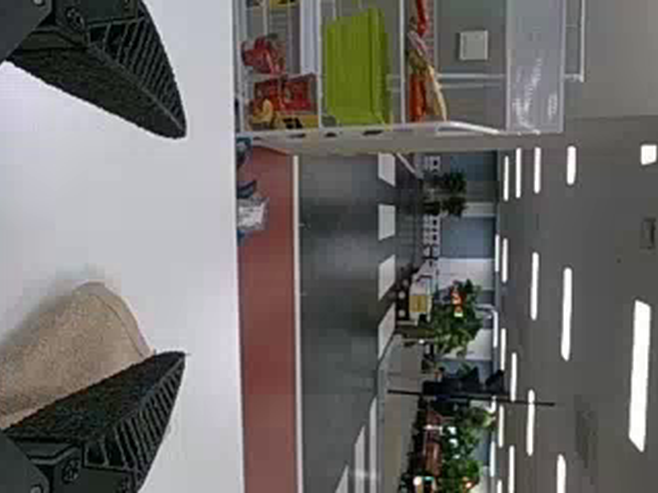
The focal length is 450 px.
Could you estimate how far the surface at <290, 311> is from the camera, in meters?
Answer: Roughly 3.08 meters.
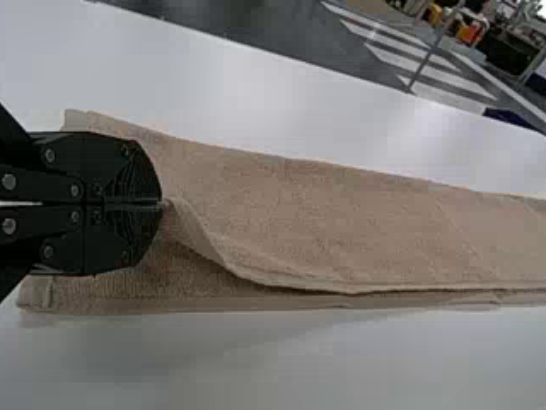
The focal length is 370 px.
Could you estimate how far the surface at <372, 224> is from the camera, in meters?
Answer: Roughly 0.36 meters.
